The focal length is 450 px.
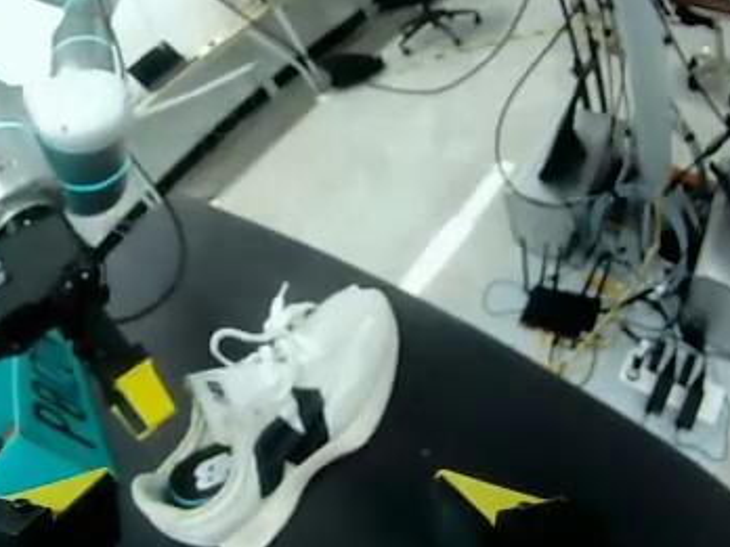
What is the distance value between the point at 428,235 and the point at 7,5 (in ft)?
9.893

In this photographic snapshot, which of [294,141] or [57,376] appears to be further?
[294,141]

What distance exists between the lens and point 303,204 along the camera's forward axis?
2.173 meters

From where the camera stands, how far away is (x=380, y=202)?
6.248ft

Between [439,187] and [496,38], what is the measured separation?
144.6cm

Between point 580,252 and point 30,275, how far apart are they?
116.7cm

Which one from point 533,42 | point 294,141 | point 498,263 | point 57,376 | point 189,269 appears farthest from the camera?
point 294,141

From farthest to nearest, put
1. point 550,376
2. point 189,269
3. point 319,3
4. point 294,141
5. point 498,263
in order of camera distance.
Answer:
point 319,3 > point 294,141 > point 498,263 > point 189,269 > point 550,376

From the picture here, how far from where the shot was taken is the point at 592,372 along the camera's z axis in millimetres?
929

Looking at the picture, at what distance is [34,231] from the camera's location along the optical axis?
25.7 centimetres

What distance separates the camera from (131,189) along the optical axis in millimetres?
2875

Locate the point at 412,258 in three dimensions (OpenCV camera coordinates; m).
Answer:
(0.172, -0.054, 1.603)

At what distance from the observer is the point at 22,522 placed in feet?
0.165

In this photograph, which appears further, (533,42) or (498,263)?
(533,42)

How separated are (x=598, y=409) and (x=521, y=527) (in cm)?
28.7

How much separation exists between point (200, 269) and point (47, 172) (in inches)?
16.30

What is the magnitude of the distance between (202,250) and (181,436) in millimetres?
354

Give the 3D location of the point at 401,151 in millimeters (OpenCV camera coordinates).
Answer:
(190, -584, 2087)

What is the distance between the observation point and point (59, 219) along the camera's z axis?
27.1 cm

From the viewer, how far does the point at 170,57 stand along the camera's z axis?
2500mm

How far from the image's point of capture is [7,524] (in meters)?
0.048

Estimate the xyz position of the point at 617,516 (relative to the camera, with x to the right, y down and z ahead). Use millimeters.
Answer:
(190, 162, 243)
